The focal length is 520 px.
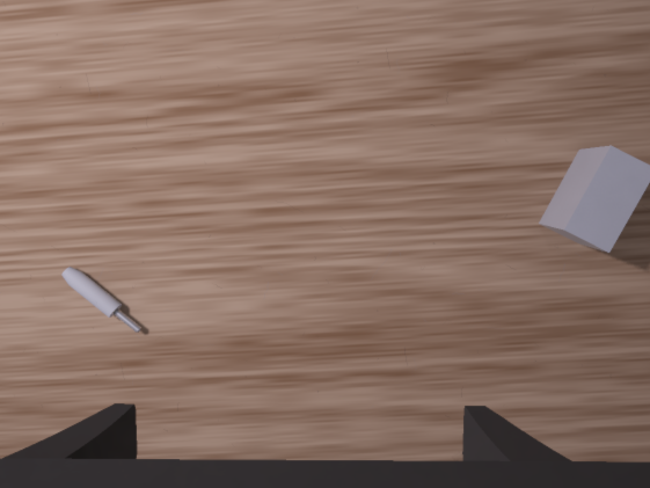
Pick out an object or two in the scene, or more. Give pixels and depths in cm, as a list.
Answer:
- block [597,196]: 24.9 cm
- plug [97,296]: 29.9 cm

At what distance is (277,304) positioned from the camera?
303 mm

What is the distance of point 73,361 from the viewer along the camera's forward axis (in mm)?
315

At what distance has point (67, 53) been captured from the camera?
0.292 metres

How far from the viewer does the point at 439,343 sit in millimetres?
300

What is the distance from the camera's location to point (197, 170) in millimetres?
296

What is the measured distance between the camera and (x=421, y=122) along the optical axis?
11.20 inches

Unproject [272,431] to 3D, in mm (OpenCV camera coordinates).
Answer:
(-31, 112, 313)

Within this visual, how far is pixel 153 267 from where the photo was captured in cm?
30.5

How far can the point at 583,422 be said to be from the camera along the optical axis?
301 millimetres

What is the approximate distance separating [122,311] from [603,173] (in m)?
0.273

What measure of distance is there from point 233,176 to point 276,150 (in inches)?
1.14

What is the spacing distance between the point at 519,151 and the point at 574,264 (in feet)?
0.234

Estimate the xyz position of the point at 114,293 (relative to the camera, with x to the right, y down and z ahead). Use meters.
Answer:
(-0.125, 0.029, 0.308)

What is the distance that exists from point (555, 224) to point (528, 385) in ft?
0.324
